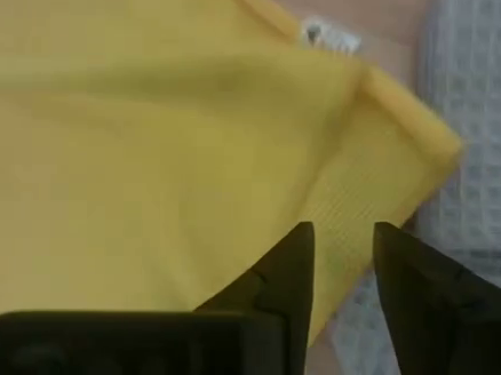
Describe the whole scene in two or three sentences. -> A yellow cloth with a folded edge and a small white tag lies on a pinkish-tan surface, with a grey textured fabric-like item beside it on the right. Dark gripper fingers reach in from the bottom of the view. The picture is rather blurry.
how far forward along the tool axis is the small white tag @ (329, 37) relative to the finger tips
In centimeters, please. Roughly is fine. -> roughly 5 cm
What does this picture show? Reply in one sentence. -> It shows a dark gripper over a yellow cloth that lies next to a grey textured item.
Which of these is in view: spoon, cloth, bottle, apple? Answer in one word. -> Cloth
